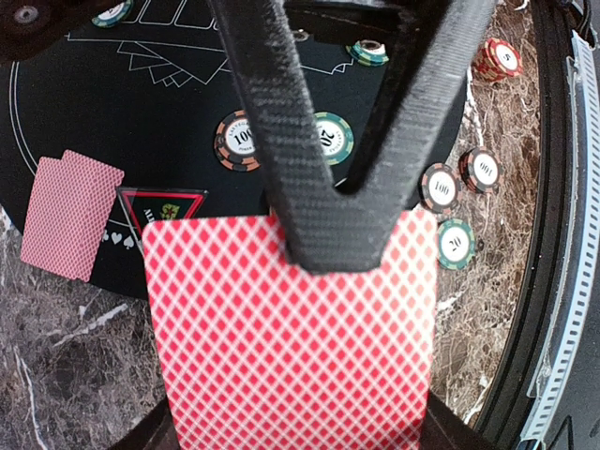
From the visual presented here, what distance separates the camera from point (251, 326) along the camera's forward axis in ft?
0.200

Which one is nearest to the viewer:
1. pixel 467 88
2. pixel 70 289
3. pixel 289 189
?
pixel 289 189

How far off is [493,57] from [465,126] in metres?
0.074

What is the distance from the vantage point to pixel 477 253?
237mm

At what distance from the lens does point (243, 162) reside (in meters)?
0.216

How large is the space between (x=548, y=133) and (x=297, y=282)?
1.143ft

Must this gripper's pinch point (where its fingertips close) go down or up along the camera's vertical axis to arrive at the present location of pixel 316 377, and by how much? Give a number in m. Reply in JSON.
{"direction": "up", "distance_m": 0.022}

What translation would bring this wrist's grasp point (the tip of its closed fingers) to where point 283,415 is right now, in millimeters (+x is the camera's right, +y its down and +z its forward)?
(-4, -11, -28)

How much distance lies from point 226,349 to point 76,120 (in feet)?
0.809

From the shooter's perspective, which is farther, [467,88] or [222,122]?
[467,88]

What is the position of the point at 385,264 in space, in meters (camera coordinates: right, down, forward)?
(0.018, 0.007, 0.061)

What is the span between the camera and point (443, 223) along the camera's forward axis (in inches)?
9.04

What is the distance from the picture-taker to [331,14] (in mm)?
66

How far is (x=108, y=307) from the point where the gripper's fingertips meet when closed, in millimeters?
183

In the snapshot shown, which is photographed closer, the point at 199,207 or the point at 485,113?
the point at 199,207

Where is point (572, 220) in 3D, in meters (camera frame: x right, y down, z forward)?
(0.294, -0.006, 0.247)

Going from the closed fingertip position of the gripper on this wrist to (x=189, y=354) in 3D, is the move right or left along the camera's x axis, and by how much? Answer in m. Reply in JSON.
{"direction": "left", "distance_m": 0.024}

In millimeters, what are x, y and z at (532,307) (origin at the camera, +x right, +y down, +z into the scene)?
(231, 78, 241)

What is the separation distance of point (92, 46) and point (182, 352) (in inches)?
11.20

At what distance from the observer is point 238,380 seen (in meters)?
0.062

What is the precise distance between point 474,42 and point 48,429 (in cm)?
37.2

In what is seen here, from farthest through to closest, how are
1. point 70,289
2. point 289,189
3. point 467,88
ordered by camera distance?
point 467,88, point 70,289, point 289,189

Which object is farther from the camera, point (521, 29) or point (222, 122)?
point (521, 29)

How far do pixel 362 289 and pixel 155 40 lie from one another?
0.263 m

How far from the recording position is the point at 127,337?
21.0 centimetres

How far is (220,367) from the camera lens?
62 mm

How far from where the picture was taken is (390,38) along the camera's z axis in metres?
0.070
